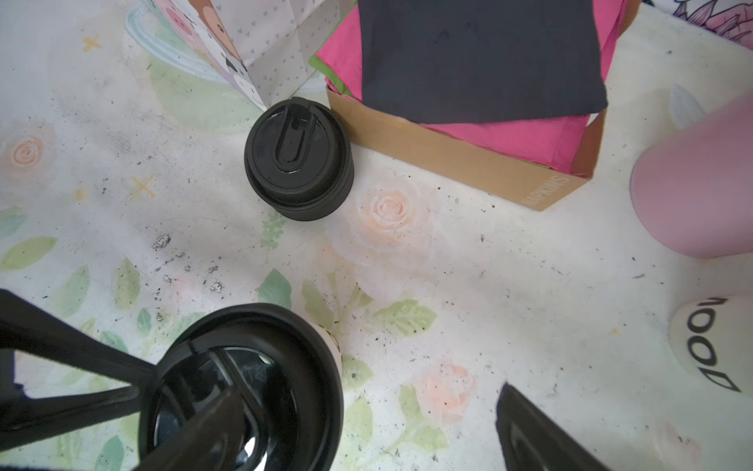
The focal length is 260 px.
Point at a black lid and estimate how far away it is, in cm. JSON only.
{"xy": [252, 349], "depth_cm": 11.7}
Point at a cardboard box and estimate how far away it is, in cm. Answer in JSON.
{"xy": [519, 180], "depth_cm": 20.8}
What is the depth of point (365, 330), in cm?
22.5
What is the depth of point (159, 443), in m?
0.111
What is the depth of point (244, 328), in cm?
12.1
